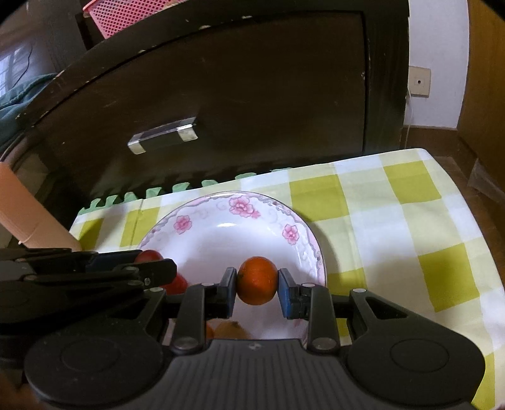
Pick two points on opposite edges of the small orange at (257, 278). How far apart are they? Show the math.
Actual size ≈ 2.9 cm
Edges: (257, 256), (257, 305)
Size in pixels = 305 − 256 = 49 px
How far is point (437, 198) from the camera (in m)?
0.19
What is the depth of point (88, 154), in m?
0.27
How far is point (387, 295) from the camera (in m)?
0.17
